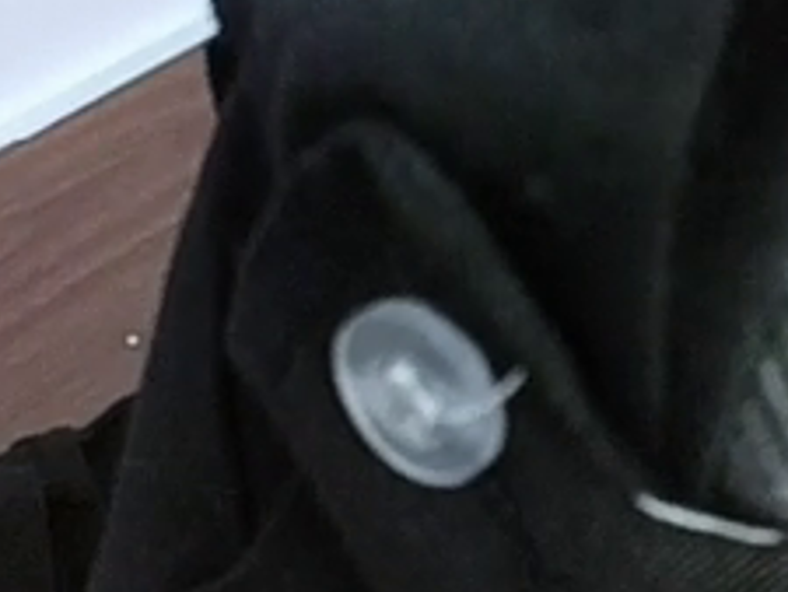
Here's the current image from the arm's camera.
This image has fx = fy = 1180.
The white button at <425, 401> less wide than 1 inch?
a. No
b. Yes
b
